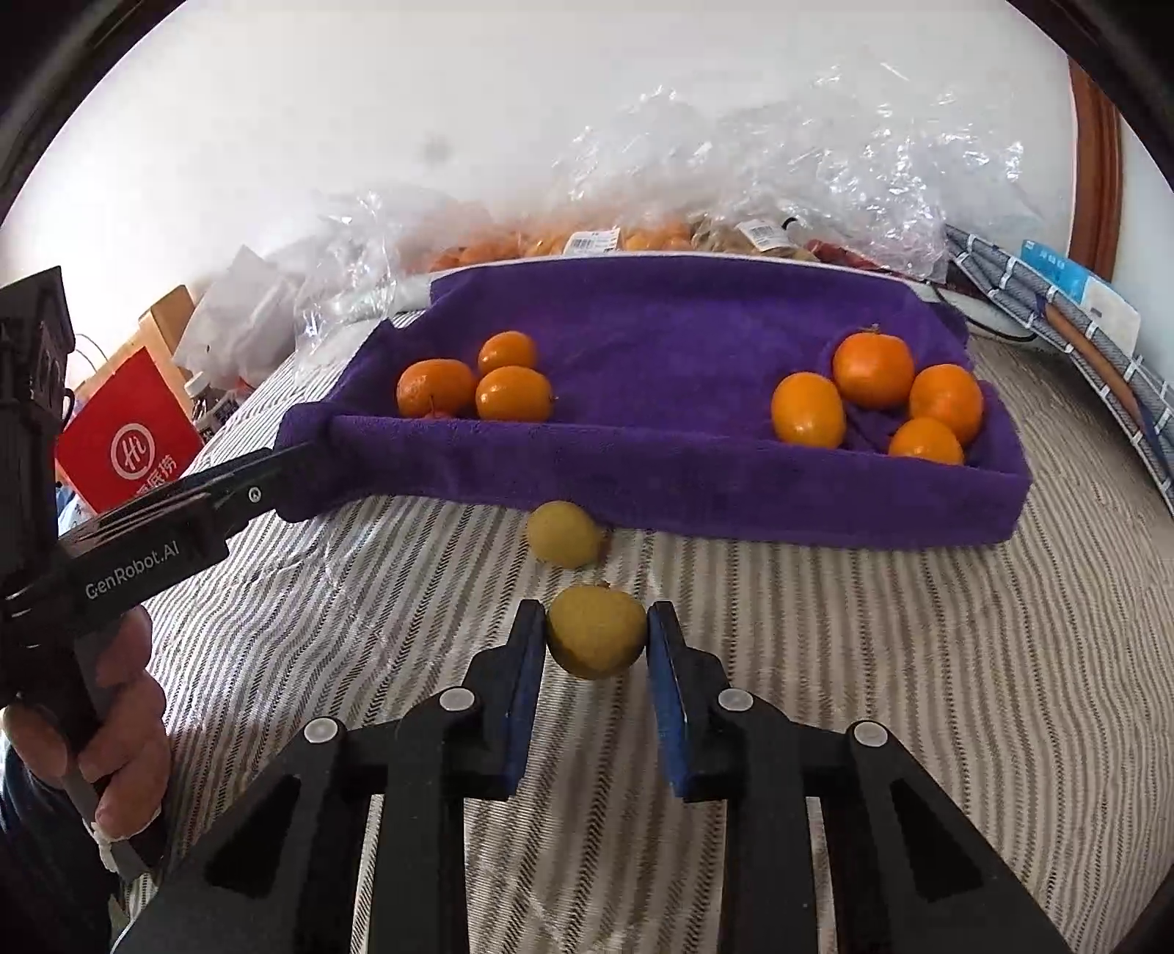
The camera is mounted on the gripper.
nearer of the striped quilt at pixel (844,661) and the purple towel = The striped quilt.
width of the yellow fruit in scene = 2.5 cm.
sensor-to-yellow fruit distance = 10.7 cm.
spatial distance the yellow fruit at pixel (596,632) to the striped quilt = 8.3 cm.
